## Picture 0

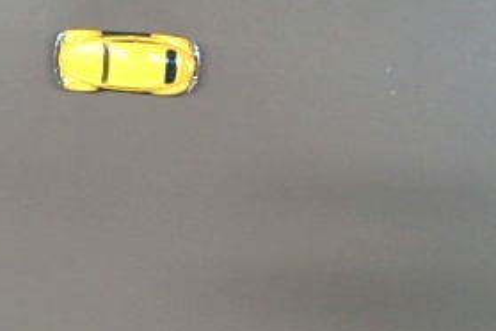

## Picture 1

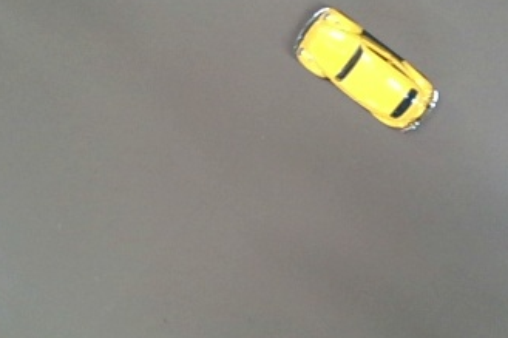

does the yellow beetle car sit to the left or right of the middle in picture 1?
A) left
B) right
B) right
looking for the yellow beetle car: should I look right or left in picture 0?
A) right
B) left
B) left
